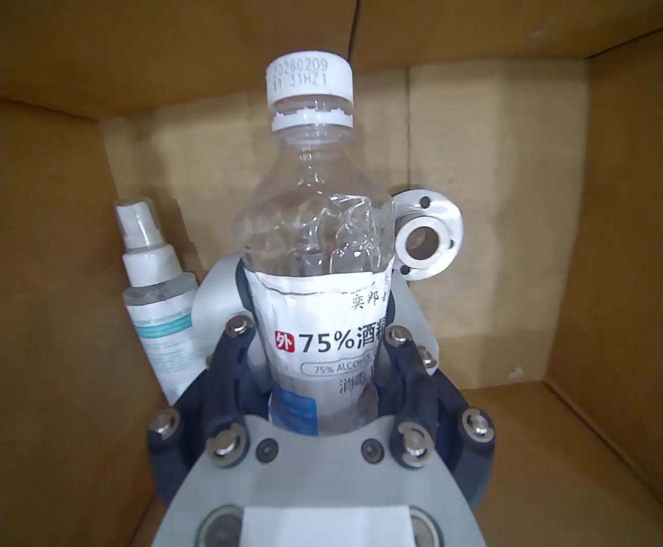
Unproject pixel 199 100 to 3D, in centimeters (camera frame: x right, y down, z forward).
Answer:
(-7.7, -11.0, 14.9)

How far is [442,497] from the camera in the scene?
0.169 feet

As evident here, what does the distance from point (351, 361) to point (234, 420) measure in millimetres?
44

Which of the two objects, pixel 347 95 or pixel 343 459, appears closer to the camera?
pixel 343 459

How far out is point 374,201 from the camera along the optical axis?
85 mm

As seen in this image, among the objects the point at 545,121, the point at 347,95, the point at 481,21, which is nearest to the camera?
the point at 347,95

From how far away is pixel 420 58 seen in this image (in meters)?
0.13

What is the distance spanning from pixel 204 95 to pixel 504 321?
0.838ft

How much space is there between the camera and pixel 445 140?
0.14 m

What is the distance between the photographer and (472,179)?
0.15 meters

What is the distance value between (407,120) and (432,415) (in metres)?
0.15

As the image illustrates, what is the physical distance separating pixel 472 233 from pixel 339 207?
12.5 centimetres

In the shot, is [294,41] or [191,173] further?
[191,173]

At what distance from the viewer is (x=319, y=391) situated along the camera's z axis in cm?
9.3

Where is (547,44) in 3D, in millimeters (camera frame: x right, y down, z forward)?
(127, -131, 121)

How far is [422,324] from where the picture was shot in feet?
0.33

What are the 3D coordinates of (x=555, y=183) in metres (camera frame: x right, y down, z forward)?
(0.148, -0.059, 0.148)

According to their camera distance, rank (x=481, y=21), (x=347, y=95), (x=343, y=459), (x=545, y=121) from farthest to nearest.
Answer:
(x=545, y=121)
(x=481, y=21)
(x=347, y=95)
(x=343, y=459)

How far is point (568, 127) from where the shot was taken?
0.14m

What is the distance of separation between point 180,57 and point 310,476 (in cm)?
17.5

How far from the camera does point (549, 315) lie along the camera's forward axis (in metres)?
0.18

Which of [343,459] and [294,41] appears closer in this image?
[343,459]

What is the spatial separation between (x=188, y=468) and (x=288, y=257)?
2.53 inches
